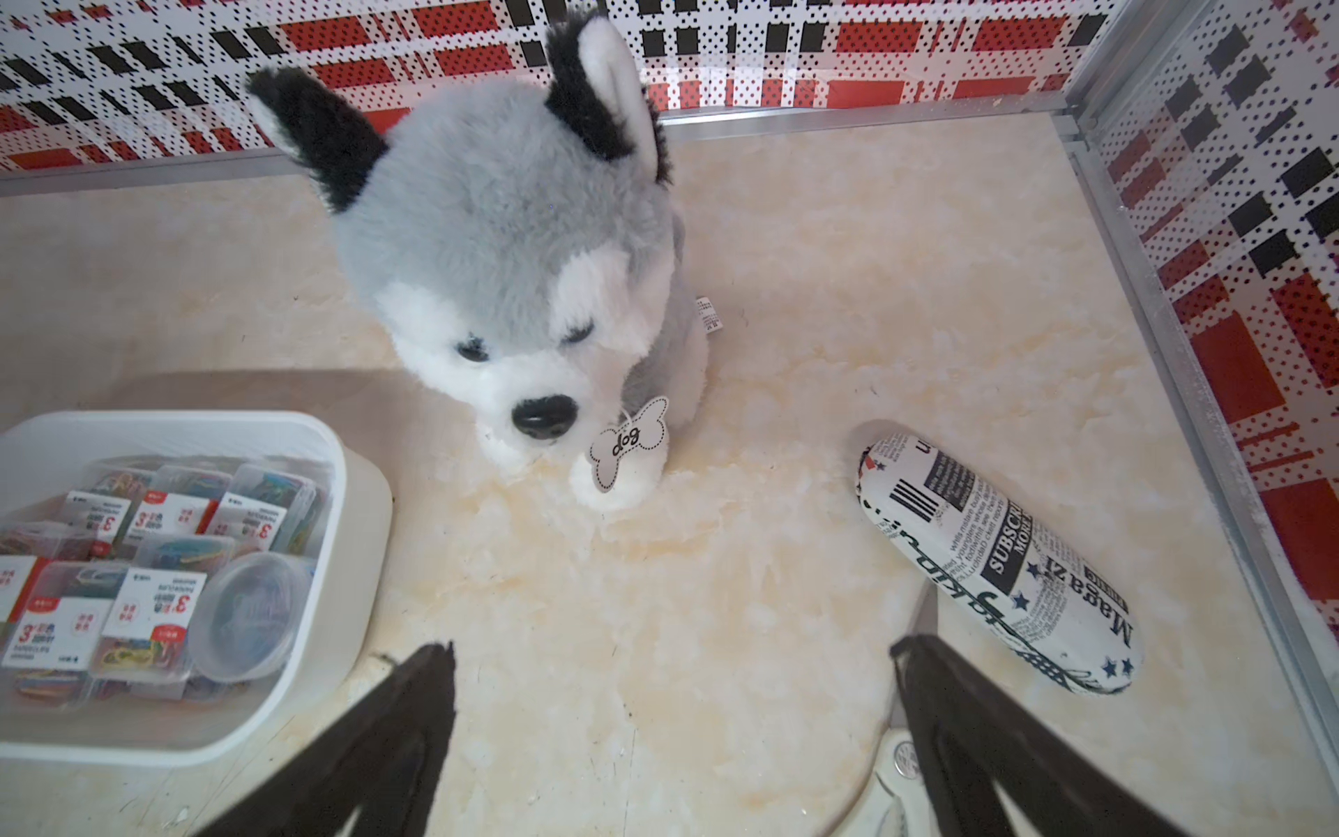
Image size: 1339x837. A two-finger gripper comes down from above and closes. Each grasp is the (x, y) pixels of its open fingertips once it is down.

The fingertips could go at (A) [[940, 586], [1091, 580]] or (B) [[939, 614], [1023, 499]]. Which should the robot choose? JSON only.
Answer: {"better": "B", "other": "too_narrow"}

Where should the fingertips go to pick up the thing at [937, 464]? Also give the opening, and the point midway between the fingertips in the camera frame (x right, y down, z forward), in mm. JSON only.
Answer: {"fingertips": [[936, 613], [1018, 495]], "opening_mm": 88, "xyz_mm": [181, 79, 280]}

